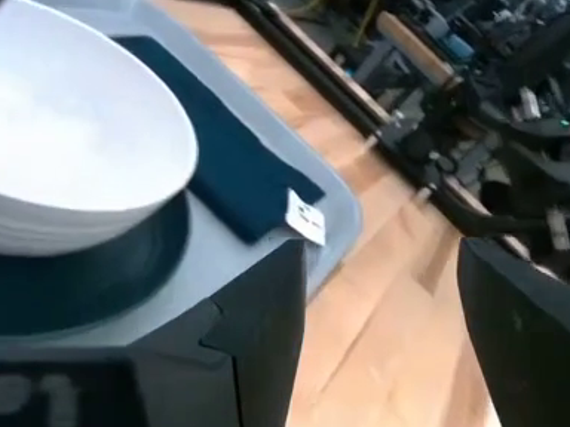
### The napkin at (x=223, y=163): left or right of the hand?
left

### Operator check: the bowl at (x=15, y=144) left or right of TCP?
left

